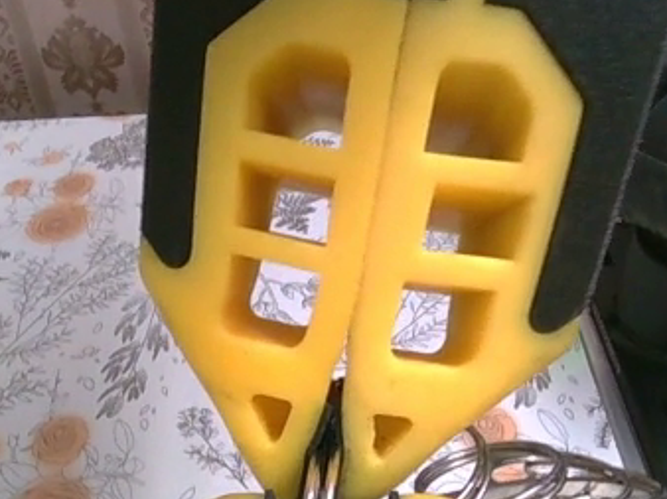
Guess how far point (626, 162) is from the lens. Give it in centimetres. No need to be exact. 8 centimetres
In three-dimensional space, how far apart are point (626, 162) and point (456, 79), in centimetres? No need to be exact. 2 centimetres
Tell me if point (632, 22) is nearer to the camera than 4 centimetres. no
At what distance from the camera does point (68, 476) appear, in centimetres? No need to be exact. 35 centimetres
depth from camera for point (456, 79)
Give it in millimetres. 82 millimetres
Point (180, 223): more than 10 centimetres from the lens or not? no
